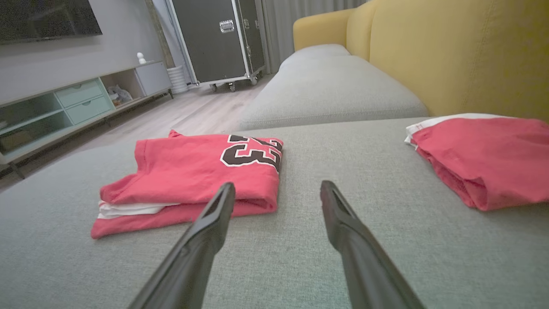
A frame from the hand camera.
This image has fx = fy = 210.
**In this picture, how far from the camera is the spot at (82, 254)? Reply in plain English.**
Somewhere near 215 millimetres.

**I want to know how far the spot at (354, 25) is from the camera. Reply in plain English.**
Looks like 1764 millimetres.

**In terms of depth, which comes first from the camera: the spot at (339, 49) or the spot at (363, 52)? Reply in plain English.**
The nearer one is the spot at (363, 52).

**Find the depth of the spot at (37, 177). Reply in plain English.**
Its depth is about 425 millimetres.

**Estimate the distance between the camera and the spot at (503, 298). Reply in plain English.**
It's about 128 millimetres away.

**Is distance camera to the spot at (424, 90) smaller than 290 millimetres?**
No.

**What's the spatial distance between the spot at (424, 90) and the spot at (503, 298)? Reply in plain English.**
Around 637 millimetres, point to point.

